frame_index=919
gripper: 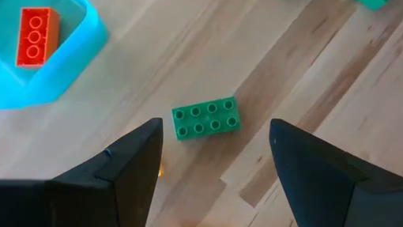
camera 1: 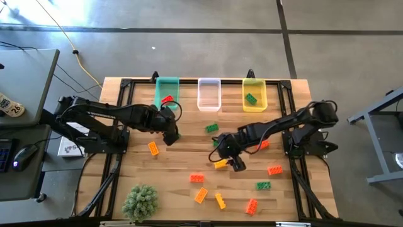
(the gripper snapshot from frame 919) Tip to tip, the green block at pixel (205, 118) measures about 6.3 centimeters.
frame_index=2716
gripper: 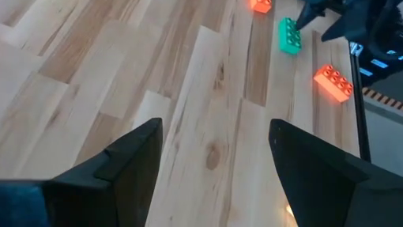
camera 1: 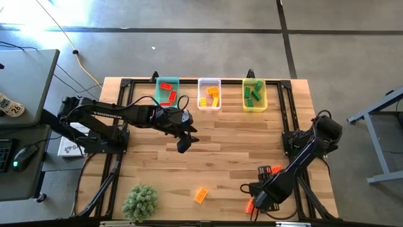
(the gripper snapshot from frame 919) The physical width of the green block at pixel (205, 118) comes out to 3.2 centimeters.
